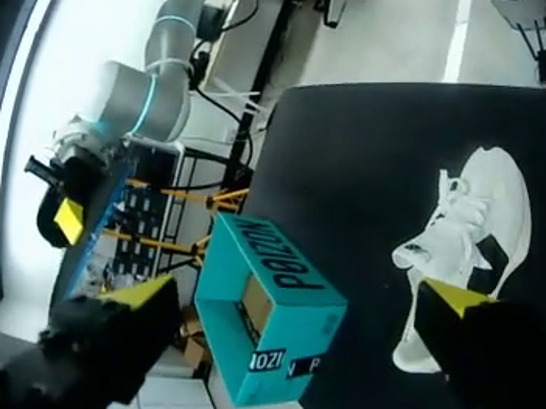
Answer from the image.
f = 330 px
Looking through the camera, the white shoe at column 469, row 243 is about 11.8 inches away.
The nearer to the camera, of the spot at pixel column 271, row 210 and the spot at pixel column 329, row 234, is the spot at pixel column 329, row 234.
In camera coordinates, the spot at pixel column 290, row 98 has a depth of 38.6 inches.
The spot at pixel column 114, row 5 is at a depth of 96.1 inches.
